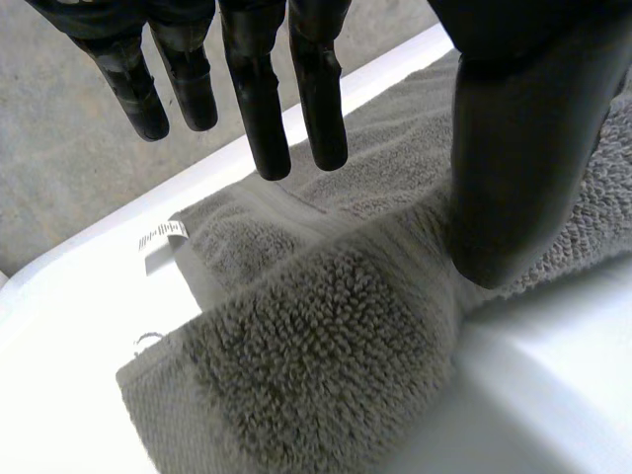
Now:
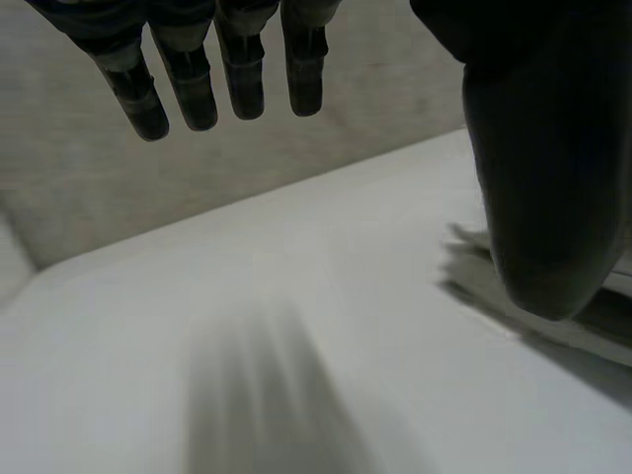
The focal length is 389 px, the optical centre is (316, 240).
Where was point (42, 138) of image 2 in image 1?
out of view
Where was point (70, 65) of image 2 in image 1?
out of view
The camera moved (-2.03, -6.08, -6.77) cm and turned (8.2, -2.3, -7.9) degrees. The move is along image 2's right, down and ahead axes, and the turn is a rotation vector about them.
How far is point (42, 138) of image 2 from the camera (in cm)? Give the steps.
Same point in image 1: out of view, so can't triangulate
Depth ≈ 60.5 cm
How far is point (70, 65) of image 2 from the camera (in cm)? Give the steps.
Same point in image 1: out of view, so can't triangulate
Depth ≈ 59.0 cm
